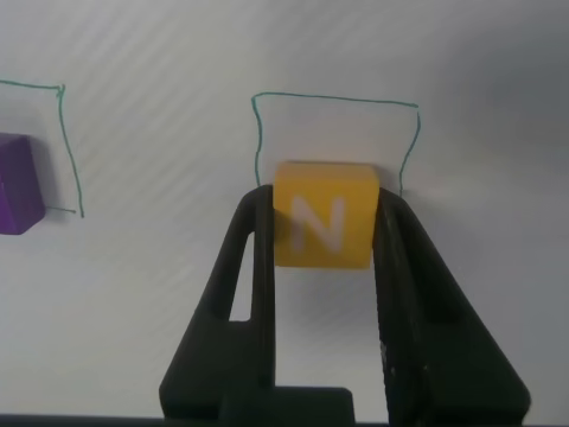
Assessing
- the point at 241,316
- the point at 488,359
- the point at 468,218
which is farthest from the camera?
the point at 241,316

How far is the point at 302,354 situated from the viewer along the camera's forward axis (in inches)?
6.31

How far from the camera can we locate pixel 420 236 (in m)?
0.098

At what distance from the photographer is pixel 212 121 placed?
119mm

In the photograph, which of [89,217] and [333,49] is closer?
[333,49]

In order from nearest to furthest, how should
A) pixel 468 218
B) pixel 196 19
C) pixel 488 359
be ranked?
pixel 488 359 → pixel 196 19 → pixel 468 218

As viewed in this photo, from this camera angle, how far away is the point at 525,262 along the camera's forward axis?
0.136 m

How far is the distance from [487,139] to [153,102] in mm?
103

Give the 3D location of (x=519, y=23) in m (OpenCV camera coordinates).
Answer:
(0.064, -0.052, 0.103)

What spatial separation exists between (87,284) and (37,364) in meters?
0.056

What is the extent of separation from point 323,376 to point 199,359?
109 millimetres

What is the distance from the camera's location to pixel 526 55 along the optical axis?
0.106 m

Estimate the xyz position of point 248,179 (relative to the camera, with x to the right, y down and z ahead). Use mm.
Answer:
(-12, -11, 127)

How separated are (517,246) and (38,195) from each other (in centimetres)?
16.6

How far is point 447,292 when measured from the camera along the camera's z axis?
0.277 feet

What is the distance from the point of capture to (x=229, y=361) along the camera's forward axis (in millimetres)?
71

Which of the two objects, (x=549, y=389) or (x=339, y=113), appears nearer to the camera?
(x=339, y=113)

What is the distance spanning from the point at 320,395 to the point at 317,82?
84mm

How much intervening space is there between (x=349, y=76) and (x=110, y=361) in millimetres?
151

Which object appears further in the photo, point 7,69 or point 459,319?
point 7,69

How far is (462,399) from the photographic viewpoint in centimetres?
6.3

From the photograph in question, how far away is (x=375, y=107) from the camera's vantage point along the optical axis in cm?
11.5

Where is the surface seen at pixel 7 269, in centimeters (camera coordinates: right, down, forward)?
(-10.7, 2.2, 14.9)
